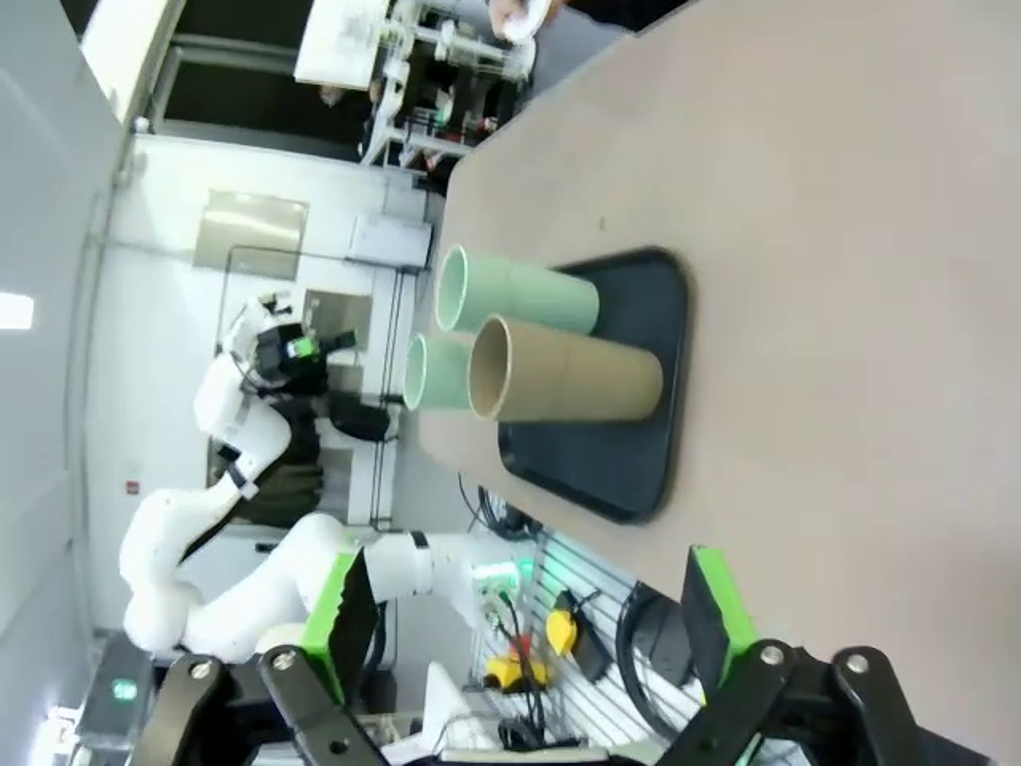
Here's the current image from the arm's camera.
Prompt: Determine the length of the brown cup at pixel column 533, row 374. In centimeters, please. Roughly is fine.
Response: 17

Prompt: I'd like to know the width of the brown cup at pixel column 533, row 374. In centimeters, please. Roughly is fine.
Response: 7

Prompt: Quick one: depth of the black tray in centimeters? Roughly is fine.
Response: 58

